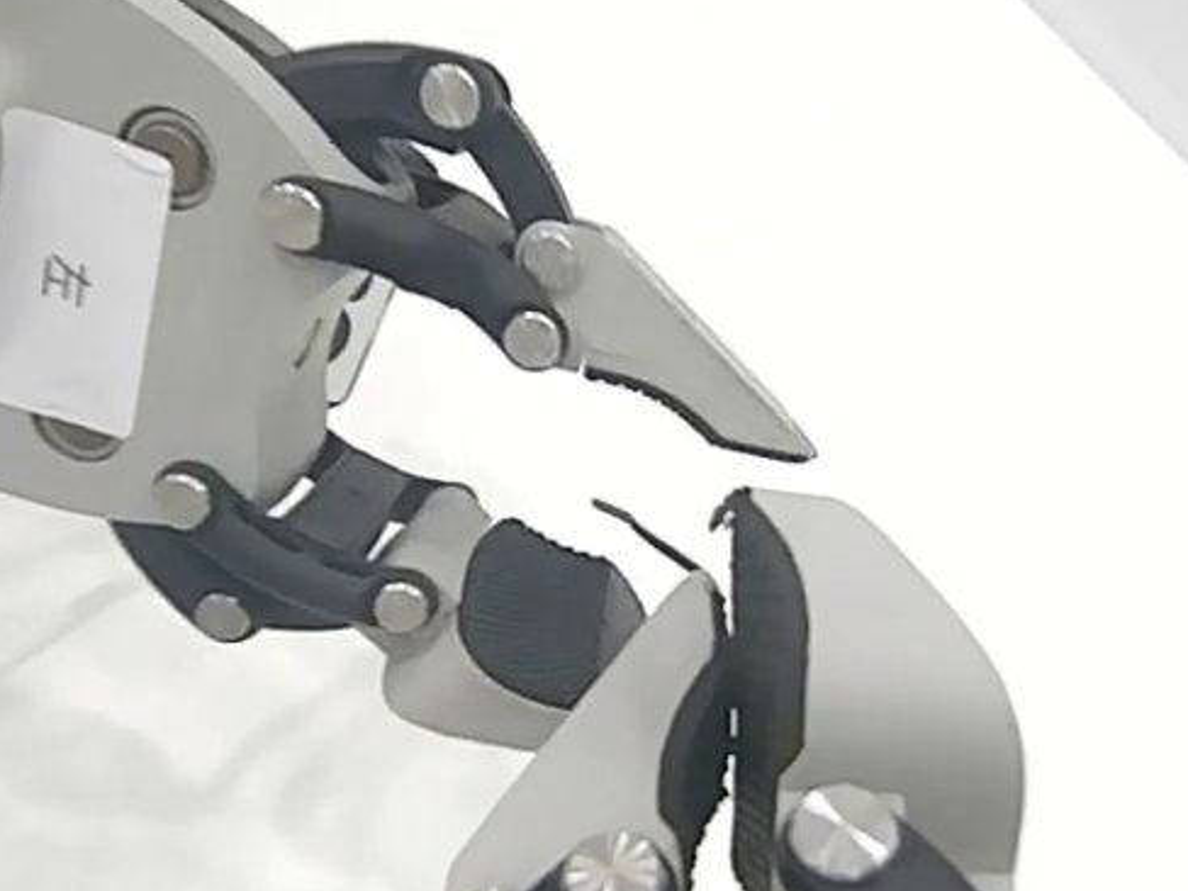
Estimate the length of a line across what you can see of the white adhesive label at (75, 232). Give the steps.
Real span ≈ 3.8 cm
Edge pixels: (49, 415), (90, 130)
Apparent span = √((90 - 49)² + (415 - 130)²) = 288 px
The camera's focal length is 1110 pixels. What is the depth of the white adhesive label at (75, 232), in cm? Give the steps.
Distance from the camera = focal length · real span / apparent span = 1110 · 3.8 / 288 = 14.6 cm
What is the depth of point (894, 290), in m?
0.455
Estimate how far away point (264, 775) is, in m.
0.298
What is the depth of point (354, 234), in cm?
14.4
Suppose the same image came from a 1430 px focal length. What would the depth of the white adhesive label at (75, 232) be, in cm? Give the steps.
Distance from the camera = focal length · real span / apparent span = 1430 · 3.8 / 288 = 18.9 cm
